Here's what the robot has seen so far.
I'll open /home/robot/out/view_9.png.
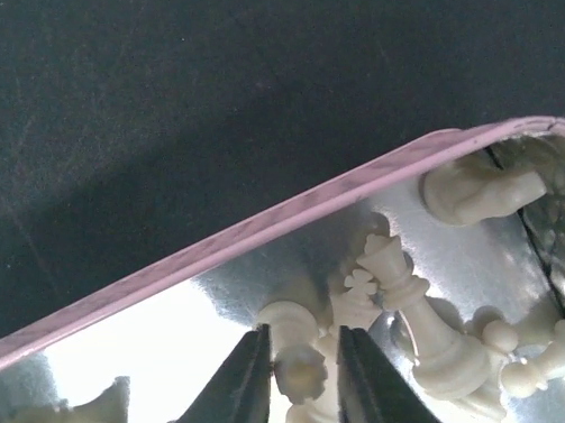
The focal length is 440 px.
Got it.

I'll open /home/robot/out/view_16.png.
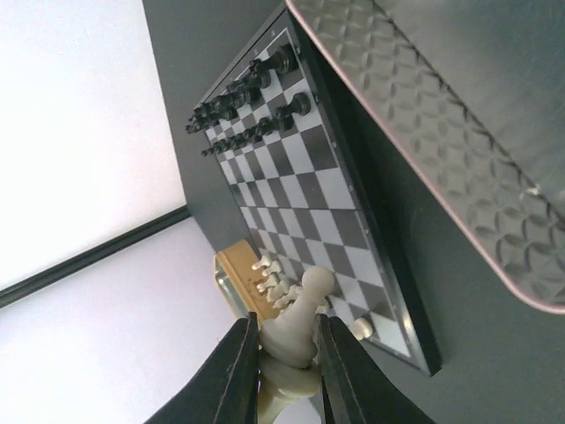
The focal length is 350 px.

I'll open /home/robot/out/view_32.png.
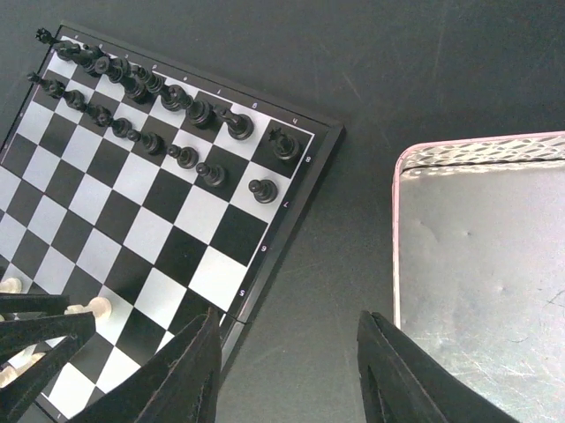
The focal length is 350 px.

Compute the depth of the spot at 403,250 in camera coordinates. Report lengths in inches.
About 8.1 in.
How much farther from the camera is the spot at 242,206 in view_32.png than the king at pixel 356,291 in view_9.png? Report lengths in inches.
4.6 in.
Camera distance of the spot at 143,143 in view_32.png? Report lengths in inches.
About 9.6 in.
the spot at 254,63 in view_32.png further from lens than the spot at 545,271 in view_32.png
Yes.
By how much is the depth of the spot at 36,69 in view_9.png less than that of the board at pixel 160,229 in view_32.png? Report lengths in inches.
4.9 in.
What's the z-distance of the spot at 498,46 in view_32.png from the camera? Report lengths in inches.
About 8.2 in.
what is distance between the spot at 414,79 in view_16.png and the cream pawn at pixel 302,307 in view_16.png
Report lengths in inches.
About 4.6 in.
